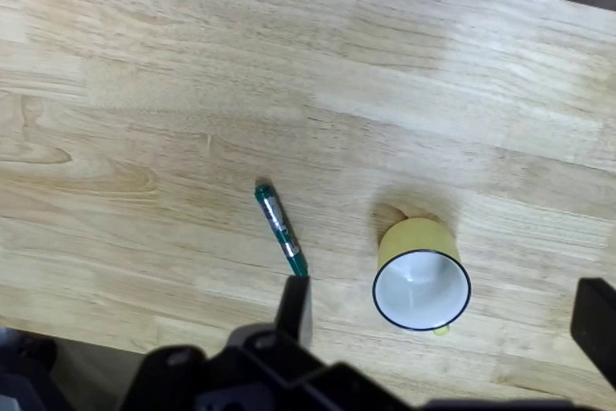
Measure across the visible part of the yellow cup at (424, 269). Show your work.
True size ≈ 11.4 cm
Endpoints: (414, 329), (433, 221)
Size in the image = √((433 - 414)² + (329 - 221)²) = 110 px
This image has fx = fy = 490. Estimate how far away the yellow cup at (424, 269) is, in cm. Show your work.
Distance = focal length · true size / size in the image = 490 · 11.4 / 110 = 50.8 cm
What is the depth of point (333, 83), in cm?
47.5
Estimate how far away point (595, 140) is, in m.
0.48
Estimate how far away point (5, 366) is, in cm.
138.1
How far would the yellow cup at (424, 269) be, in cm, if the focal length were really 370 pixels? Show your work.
Distance = focal length · true size / size in the image = 370 · 11.4 / 110 = 38.3 cm
